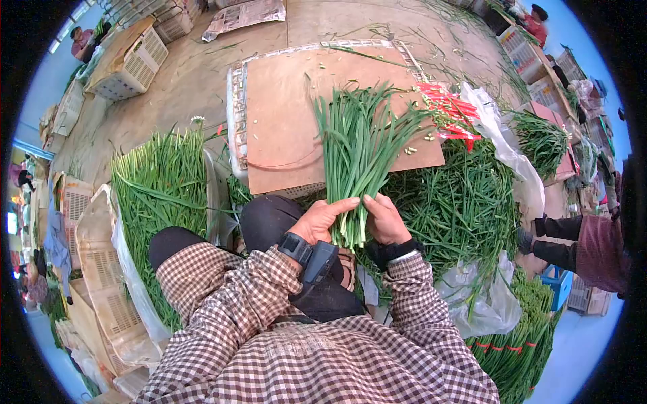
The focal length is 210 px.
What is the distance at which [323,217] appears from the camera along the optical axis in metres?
0.33

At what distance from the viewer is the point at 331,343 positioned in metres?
0.21

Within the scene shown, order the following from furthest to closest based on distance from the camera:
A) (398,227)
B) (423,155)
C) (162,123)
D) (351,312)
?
1. (162,123)
2. (423,155)
3. (351,312)
4. (398,227)

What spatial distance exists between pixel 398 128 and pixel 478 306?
67.1 cm

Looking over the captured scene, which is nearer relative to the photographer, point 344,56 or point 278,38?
point 344,56

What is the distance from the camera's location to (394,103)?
1.462 ft

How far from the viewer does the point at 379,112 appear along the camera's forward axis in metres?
0.44

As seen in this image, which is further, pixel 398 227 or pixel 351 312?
pixel 351 312

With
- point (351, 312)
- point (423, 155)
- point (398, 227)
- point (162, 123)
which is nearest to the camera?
point (398, 227)

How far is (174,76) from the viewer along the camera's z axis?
839 millimetres

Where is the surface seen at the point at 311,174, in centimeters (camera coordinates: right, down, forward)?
(-2.1, -6.7, 42.5)

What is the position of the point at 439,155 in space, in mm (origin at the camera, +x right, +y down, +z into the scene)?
(285, -125, 436)

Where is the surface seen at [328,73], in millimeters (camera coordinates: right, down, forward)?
(17, -344, 455)

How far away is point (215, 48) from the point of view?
88.0cm

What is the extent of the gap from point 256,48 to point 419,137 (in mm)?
1051

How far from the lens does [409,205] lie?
2.003 ft

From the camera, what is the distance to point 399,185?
0.63m

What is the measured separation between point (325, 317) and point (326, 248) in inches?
6.42

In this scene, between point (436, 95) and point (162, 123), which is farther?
point (162, 123)

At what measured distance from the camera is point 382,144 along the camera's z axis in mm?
417

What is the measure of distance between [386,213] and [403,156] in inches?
6.58

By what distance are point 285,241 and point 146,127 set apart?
123.3 cm

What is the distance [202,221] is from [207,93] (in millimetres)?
784
